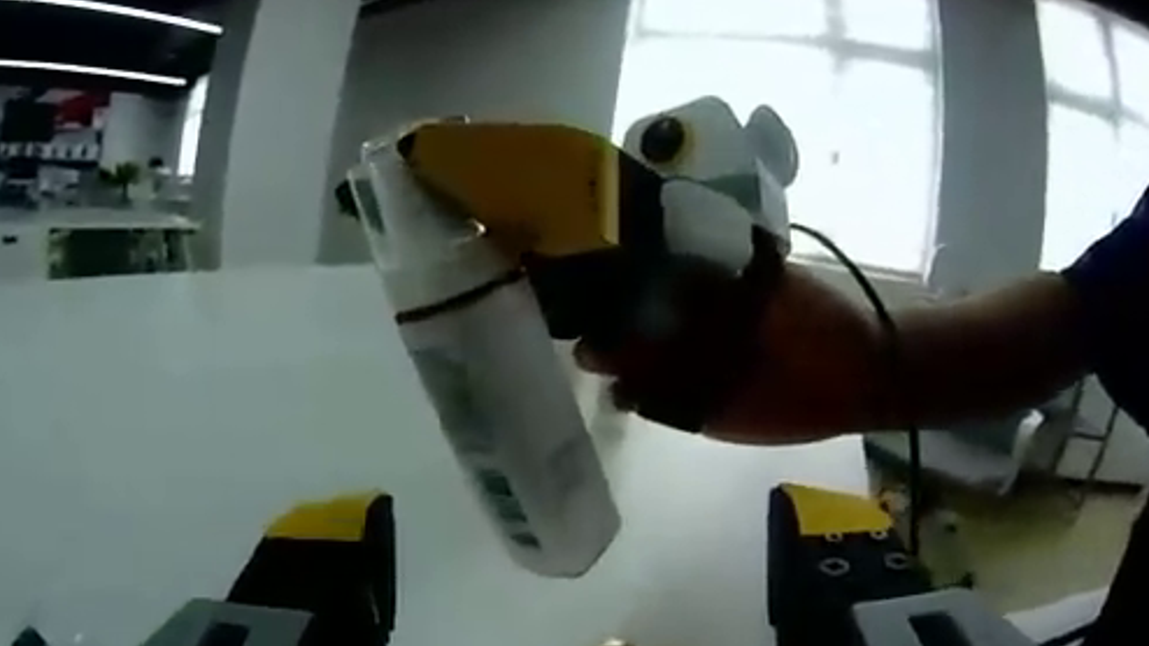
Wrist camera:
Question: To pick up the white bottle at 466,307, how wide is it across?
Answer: 31 mm.

